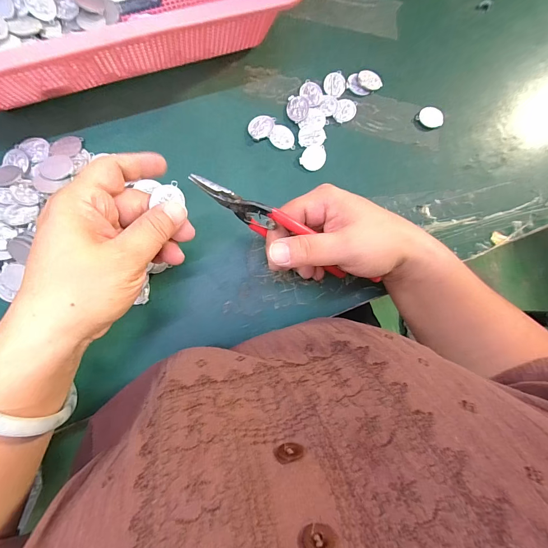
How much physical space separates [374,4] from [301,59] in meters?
0.104

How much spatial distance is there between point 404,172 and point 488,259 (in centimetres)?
112.0

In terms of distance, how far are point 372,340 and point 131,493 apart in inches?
6.20

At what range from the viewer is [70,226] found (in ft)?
0.545

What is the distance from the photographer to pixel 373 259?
0.213 metres

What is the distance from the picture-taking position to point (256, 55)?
0.997ft

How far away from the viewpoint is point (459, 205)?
12.61 inches

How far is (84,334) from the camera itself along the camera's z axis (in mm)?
175

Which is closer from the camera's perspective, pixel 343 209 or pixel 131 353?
pixel 343 209

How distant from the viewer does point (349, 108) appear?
310mm

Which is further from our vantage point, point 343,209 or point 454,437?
point 343,209

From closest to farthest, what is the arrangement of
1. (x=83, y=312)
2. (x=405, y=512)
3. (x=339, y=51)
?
(x=405, y=512) < (x=83, y=312) < (x=339, y=51)

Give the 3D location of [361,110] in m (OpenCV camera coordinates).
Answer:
(0.086, -0.161, 0.314)

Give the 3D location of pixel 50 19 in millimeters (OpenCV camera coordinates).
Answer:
(-190, -216, 272)

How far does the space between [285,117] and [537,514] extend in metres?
0.312

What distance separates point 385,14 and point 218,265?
1.009 feet

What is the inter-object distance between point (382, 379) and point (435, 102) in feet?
0.961

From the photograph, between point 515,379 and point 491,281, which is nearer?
point 515,379

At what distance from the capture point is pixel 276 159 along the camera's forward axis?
0.977 ft

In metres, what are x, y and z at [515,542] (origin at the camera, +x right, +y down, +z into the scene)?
(0.089, 0.099, 0.117)

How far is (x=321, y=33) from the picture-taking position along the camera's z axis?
314 millimetres

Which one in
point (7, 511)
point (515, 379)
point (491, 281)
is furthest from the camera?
point (491, 281)

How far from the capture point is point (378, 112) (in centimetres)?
31.7
